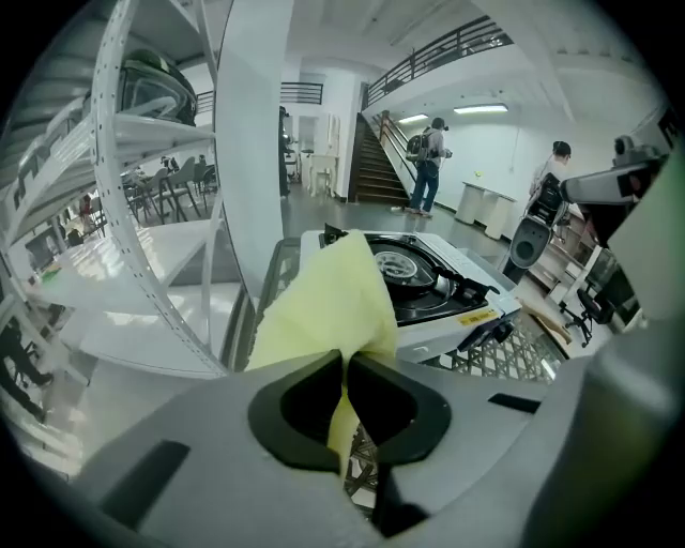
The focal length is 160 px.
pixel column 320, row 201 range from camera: 273 cm.
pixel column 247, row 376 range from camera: 6 cm.
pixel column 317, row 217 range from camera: 216 cm.
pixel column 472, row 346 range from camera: 18 cm.
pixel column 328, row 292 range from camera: 11 cm.
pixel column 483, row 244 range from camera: 201 cm.
